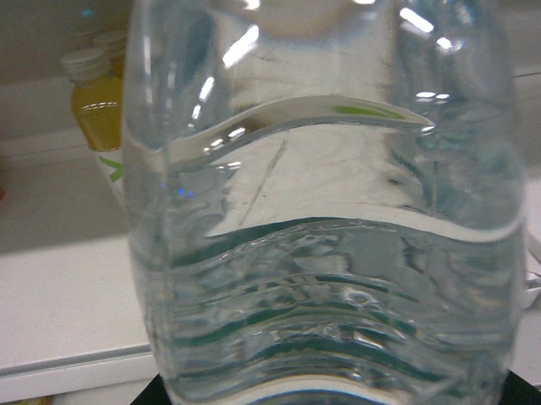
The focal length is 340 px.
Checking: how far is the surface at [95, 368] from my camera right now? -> 29.0 cm
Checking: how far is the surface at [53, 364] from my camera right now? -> 28.9 cm
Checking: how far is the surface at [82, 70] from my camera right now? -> 29.1 cm
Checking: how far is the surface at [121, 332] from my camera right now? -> 30.1 cm
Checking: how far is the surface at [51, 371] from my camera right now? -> 28.7 cm
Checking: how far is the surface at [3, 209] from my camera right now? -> 45.7 cm
